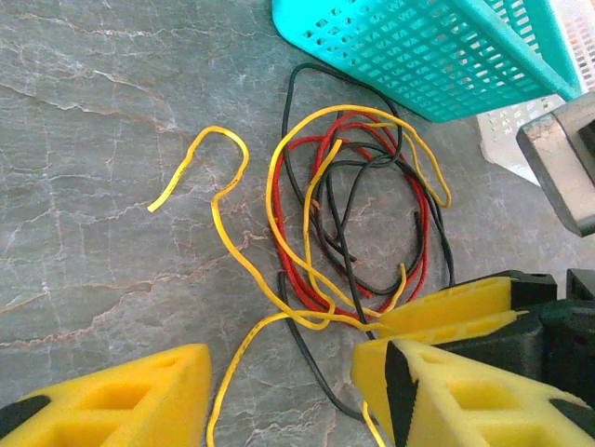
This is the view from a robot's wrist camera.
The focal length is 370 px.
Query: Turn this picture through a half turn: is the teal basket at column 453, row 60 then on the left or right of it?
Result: left
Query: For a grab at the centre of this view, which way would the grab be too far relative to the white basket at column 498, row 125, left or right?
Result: left
